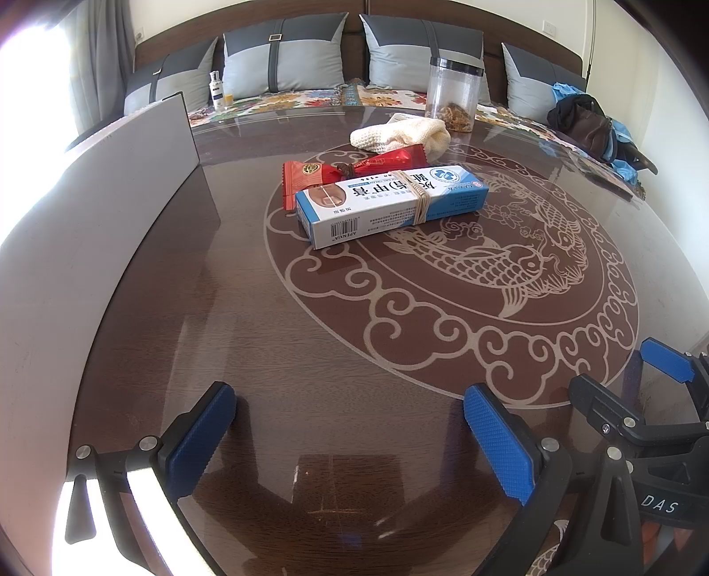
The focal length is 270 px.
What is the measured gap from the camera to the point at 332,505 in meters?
0.09

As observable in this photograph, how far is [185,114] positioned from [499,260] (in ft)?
1.13

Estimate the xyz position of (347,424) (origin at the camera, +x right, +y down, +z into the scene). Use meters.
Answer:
(0.000, 0.049, 0.108)

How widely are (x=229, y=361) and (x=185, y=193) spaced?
0.20 meters

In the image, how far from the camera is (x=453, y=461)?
0.10 meters

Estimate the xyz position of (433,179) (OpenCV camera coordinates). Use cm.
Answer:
(6.3, -9.5, 17.9)

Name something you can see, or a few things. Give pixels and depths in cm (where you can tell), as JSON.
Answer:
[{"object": "cream knitted cloth", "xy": [399, 132], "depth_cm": 21.1}, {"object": "grey upright panel", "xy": [89, 212]}, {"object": "blue-and-white carton", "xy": [390, 204], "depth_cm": 15.9}]

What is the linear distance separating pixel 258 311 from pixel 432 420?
103mm

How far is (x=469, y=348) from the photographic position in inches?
5.03

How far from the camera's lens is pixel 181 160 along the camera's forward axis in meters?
0.23

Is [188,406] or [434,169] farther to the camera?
[434,169]

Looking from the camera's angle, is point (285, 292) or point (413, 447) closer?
point (413, 447)

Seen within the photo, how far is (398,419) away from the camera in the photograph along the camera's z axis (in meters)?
0.11

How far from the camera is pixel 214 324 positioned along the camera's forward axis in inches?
5.36

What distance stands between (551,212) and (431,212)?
0.16 m

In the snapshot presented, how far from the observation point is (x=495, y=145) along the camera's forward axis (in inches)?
12.36

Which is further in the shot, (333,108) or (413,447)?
(333,108)

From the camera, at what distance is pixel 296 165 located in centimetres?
18.9
